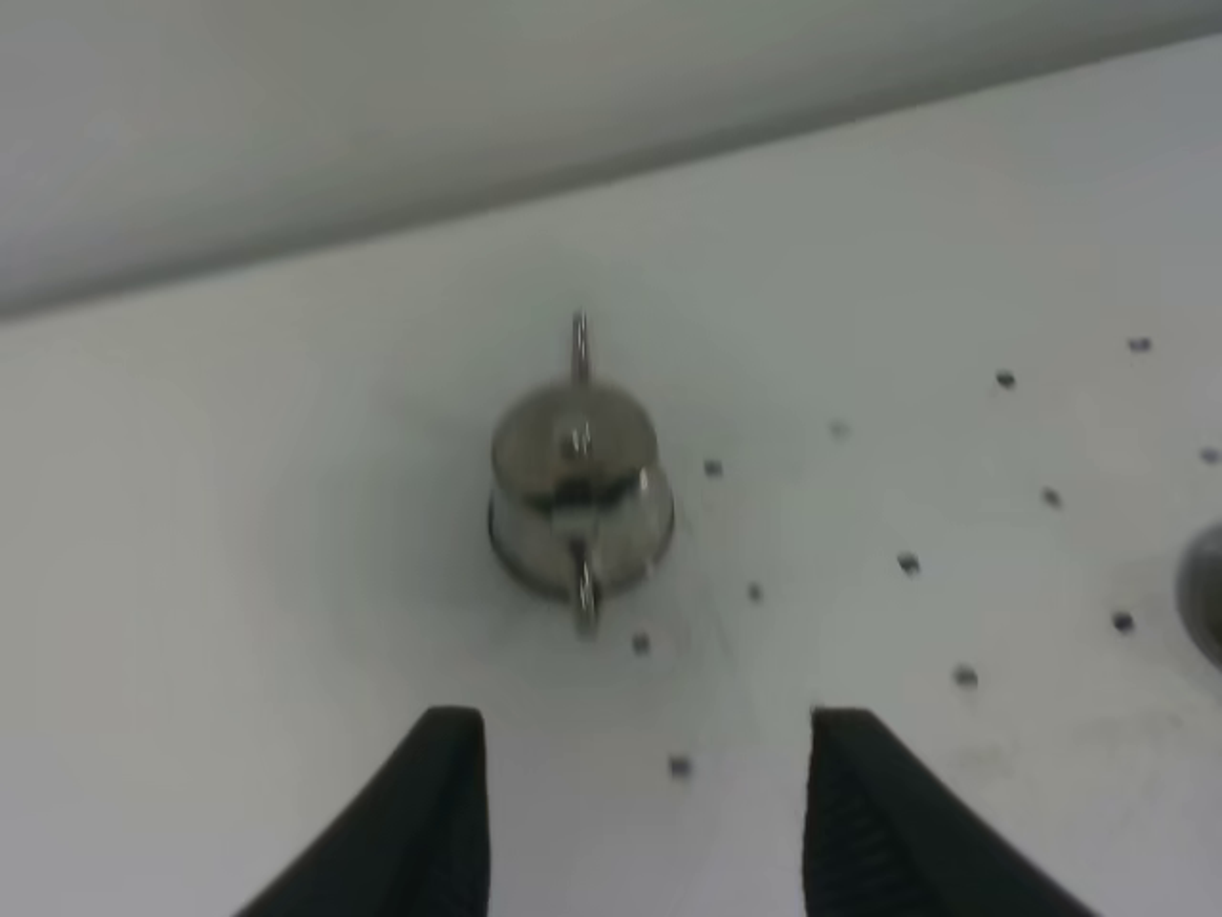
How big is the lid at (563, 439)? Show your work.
Actual span: about 7.1 cm
Edge pixels: (492, 451), (651, 426)
Span in pixels = sqrt((651 - 492)^2 + (451 - 426)^2) = 161 px
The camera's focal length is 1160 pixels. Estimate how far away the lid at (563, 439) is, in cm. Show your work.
Distance from the camera = focal length * actual span / span in pixels = 1160 * 7.1 / 161 = 51.2 cm
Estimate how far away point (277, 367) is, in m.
0.658
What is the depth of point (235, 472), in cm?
61.9
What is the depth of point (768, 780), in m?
0.518
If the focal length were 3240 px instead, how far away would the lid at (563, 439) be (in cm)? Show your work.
Distance from the camera = focal length * actual span / span in pixels = 3240 * 7.1 / 161 = 142.9 cm
